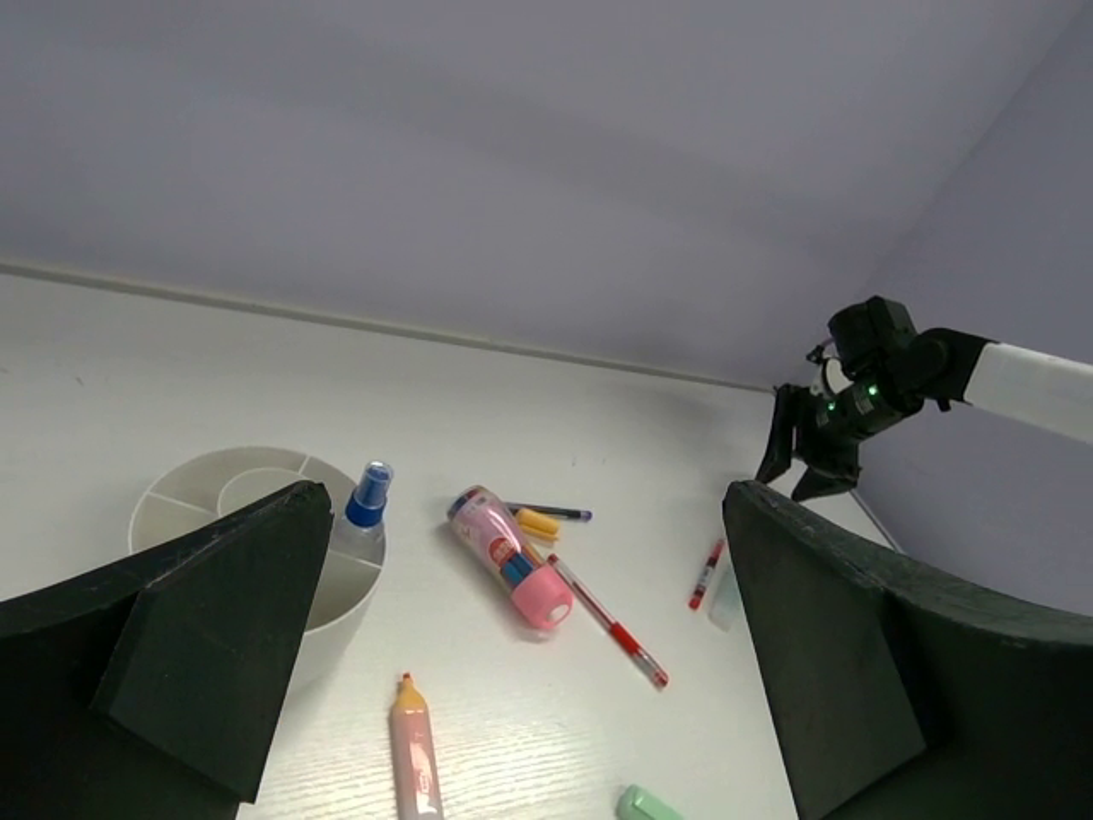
Between the white divided container located at (339,593) and the cap located at (543,597), what's closest to the camera?
[a] the cap
[b] the white divided container
=> b
Judging by the image, how wide do you think the cap located at (543,597) is?
[a] 26 mm
[b] 41 mm
=> b
Which is closest to the camera between the pink marker located at (412,733) and the red pen located at (617,631)?
[a] the red pen
[b] the pink marker
=> b
